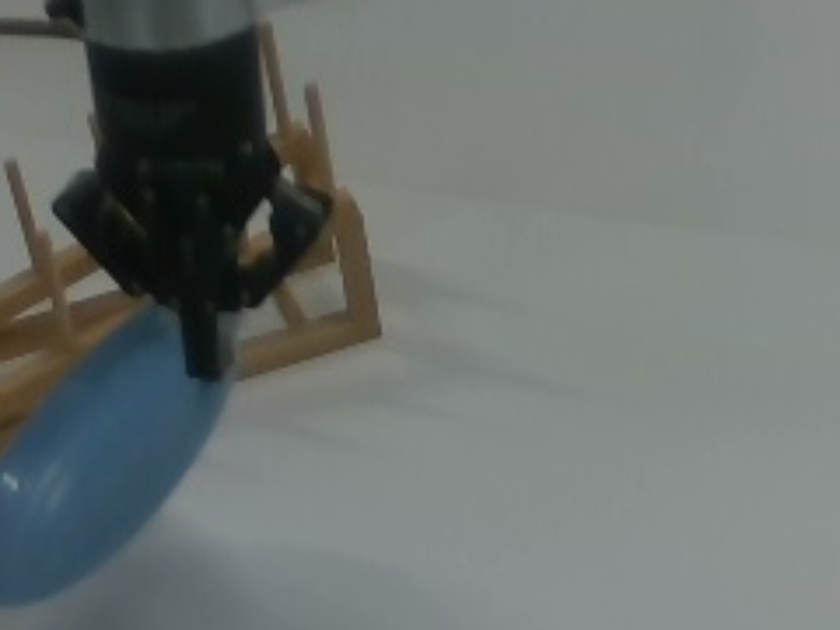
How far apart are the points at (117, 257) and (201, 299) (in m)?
0.04
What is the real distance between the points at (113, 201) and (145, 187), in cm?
3.8
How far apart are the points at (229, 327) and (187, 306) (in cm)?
2.2
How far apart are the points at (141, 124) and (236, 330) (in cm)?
13.0
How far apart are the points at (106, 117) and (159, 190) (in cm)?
4.7
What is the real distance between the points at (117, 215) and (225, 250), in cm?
5.6
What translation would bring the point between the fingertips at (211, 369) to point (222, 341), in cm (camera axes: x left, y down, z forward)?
-0.6, -1.4, -1.9
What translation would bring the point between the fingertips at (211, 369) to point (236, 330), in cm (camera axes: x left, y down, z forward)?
-1.3, -1.8, -1.4
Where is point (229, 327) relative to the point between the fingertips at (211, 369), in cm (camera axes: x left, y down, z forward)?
-1.0, -2.0, -2.4
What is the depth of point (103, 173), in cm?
94.1
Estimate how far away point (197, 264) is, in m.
0.94
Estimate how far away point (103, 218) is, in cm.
96.2
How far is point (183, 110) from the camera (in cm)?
88.7
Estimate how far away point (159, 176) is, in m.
0.93
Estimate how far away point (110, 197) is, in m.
0.96
